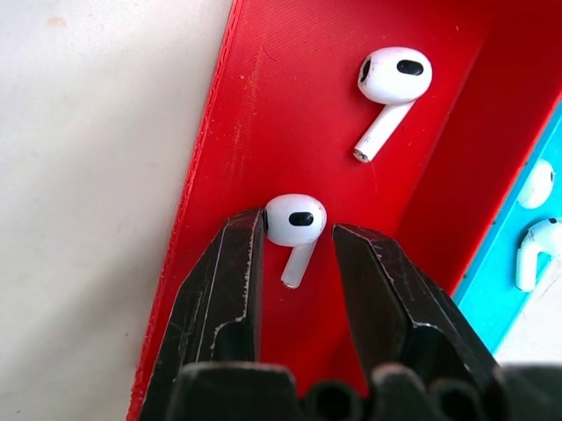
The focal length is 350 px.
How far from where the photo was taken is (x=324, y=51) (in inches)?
3.65

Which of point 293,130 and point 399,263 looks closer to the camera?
point 399,263

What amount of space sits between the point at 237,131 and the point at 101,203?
43 millimetres

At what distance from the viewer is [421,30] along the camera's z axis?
9.5 centimetres

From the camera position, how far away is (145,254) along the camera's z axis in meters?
0.104

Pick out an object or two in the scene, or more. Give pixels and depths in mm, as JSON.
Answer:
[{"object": "tiny glossy white earbud", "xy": [298, 224], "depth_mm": 91}, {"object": "flat red tray", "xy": [291, 114], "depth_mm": 97}]

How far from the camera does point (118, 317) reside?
0.358 ft

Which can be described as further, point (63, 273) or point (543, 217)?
point (543, 217)

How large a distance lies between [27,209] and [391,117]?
0.102m

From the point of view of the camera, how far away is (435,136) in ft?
0.351

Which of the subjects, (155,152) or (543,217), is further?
(543,217)

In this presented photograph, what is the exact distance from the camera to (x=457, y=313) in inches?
2.52

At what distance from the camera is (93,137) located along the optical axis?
91mm

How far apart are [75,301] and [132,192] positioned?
0.039 meters

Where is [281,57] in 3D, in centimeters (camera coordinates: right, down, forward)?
(0.1, -4.0, 9.1)

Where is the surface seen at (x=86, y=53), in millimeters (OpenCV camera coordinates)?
(-47, -39, 85)

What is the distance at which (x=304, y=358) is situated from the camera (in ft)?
0.401
